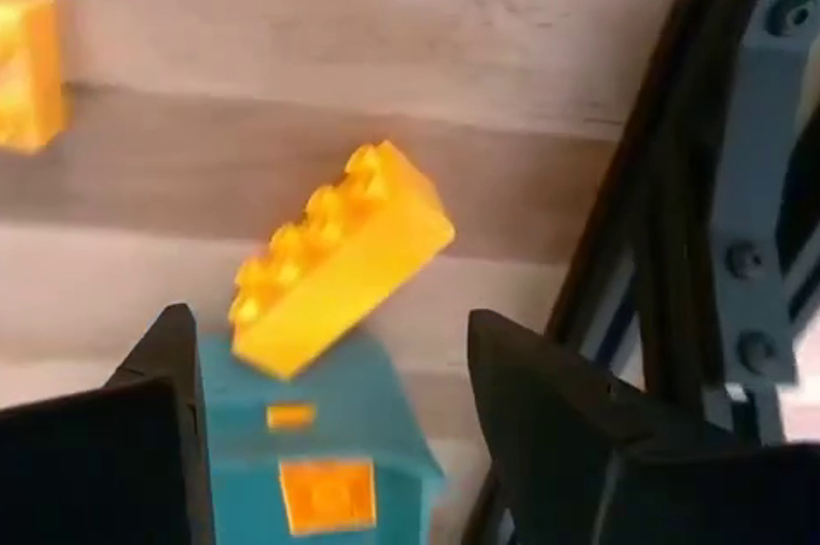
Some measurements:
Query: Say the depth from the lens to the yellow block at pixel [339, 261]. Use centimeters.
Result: Approximately 14.0 cm.
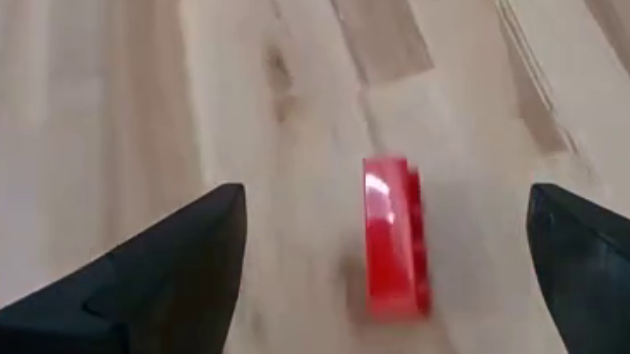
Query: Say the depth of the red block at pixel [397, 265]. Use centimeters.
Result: Approximately 22.3 cm.
